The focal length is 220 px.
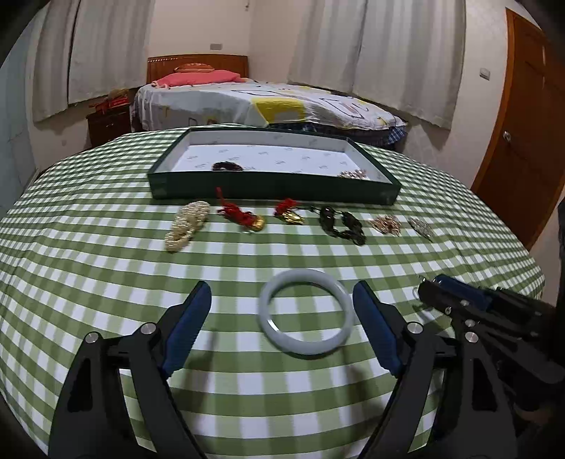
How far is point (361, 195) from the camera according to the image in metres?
0.269

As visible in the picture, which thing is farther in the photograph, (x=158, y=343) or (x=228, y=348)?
(x=228, y=348)

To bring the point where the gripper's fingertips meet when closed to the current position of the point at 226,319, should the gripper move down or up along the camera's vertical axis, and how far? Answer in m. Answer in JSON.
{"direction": "down", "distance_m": 0.028}

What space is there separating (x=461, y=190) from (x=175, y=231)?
2.137 feet

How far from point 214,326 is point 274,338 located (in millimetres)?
41

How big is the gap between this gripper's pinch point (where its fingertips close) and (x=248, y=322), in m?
0.038

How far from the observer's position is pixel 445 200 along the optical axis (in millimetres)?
353

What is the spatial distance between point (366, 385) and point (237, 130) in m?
0.428

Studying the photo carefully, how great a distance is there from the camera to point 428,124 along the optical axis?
4.212 feet

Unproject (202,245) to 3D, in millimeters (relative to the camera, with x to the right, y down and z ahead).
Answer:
(-73, 15, 188)

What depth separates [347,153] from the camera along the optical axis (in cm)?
42.7

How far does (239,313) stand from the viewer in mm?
142

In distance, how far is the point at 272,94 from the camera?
76.4 centimetres

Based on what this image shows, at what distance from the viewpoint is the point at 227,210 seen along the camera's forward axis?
0.217m

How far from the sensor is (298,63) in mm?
1774

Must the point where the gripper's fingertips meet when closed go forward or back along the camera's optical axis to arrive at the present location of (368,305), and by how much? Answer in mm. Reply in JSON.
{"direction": "back", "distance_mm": 36}

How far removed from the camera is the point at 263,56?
2116 mm

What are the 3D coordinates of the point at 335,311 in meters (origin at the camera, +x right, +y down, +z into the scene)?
(0.039, 0.062, 0.151)

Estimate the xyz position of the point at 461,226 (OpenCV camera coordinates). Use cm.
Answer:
(30.3, -0.2, 27.9)

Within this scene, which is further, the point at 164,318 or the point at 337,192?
the point at 337,192

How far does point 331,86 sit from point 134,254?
2.057 m

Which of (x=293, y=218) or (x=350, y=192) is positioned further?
(x=350, y=192)

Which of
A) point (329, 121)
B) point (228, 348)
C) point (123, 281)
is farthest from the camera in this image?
point (329, 121)

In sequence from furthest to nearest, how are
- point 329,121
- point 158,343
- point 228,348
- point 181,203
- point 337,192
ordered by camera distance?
point 329,121 → point 337,192 → point 181,203 → point 228,348 → point 158,343

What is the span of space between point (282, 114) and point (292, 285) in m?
0.634

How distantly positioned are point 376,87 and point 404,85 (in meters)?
0.256

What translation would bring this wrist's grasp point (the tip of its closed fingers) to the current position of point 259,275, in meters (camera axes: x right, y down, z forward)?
(-0.018, 0.003, 0.040)
